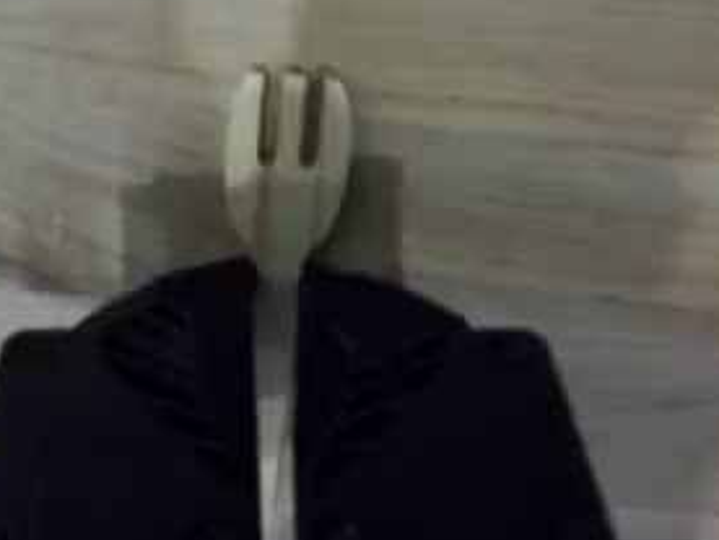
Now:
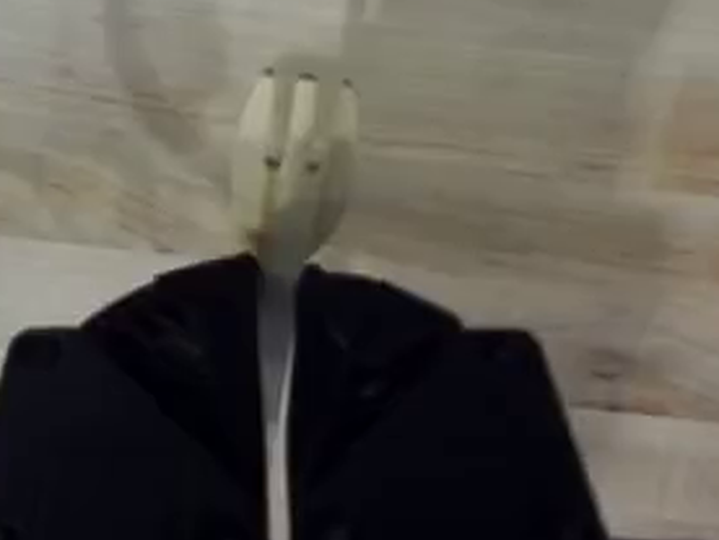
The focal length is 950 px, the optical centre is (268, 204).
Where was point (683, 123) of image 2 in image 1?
out of view
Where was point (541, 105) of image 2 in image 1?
[711, 33]
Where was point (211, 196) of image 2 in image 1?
[128, 200]
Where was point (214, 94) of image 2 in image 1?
[123, 21]
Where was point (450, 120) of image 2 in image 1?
[547, 63]
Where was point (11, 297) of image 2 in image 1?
out of view
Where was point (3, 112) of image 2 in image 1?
out of view
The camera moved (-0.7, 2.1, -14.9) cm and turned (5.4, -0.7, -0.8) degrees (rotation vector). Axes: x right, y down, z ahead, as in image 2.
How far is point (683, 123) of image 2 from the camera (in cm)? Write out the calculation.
In image 1: out of view, so can't triangulate
Depth by eye: about 34.1 cm
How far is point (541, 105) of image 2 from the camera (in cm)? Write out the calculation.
In image 1: (711, 33)
Lens distortion: small
With the camera's turn undone = (711, 33) rotated by (-5.4, 0.7, 0.8) degrees = (721, 130)
Shift in x = 721 - 541 = 180 px
Pixels from centre = 721 - 268 = 453 px
Depth = (focal length * move right - pixels from centre * move ahead) / shift = (950 * (-0.7) - 453 * (-14.9)) / 180 = (-665 - (-6749.7)) / 180 = 6084.7 / 180 = 33.8 cm
